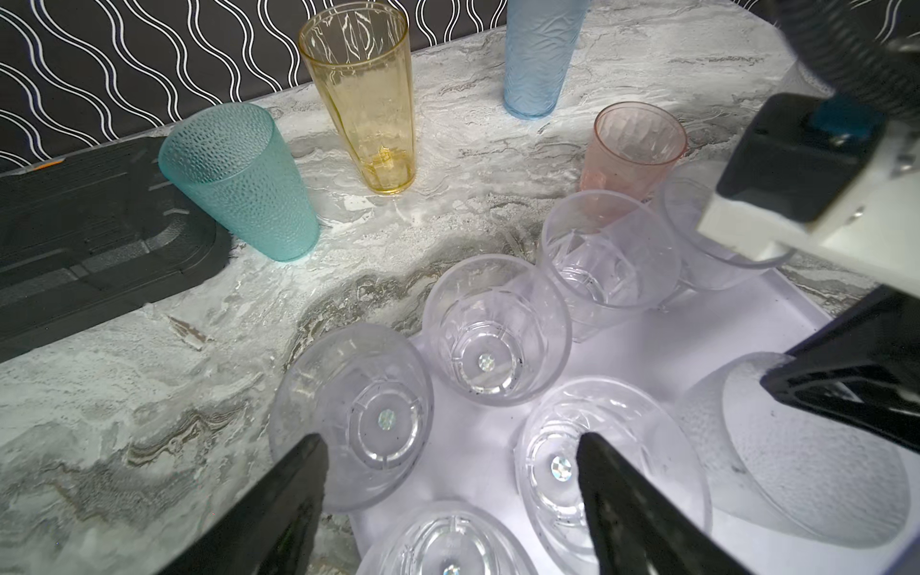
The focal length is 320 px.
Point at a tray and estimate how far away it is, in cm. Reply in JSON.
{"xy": [662, 350], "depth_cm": 25.8}
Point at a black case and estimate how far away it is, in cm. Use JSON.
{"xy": [107, 240], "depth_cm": 24.9}
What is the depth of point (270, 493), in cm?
7.1
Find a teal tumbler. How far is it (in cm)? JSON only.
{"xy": [225, 154], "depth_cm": 26.2}
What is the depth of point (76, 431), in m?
0.249
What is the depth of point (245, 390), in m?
0.259
